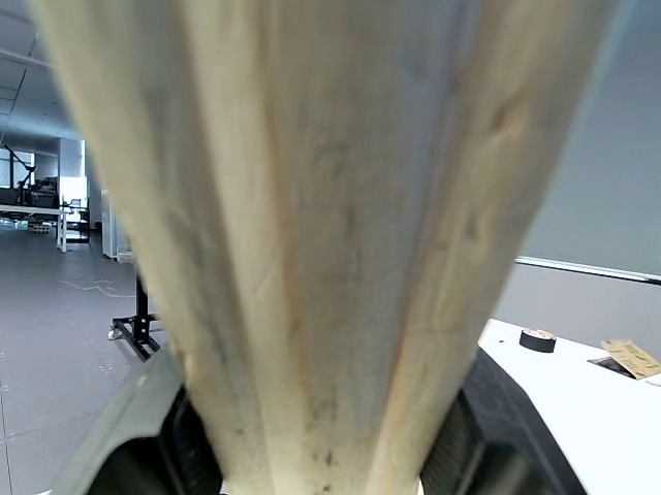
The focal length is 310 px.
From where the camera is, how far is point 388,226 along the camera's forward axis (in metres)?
0.053

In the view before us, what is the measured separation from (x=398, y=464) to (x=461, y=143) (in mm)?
68

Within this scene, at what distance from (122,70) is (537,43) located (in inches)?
2.45

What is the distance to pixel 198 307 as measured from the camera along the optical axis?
0.063m

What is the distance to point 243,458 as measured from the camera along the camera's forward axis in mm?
69

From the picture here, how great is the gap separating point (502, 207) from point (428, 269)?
16 millimetres

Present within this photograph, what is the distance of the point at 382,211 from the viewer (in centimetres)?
5.2

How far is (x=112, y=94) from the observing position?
0.050 metres

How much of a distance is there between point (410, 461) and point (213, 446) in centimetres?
4.4

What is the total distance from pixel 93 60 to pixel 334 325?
58mm

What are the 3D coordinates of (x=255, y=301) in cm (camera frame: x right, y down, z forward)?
(-1.4, 0.6, 6.0)

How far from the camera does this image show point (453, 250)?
55 mm

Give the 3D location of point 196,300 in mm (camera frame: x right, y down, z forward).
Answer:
(-26, 6, 62)

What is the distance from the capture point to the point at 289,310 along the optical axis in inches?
2.36

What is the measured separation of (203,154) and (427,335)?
0.172ft

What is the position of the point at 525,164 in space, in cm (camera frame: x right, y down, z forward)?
(3.1, -1.7, 5.1)

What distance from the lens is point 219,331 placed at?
0.065 meters

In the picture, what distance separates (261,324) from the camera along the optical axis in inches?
2.45
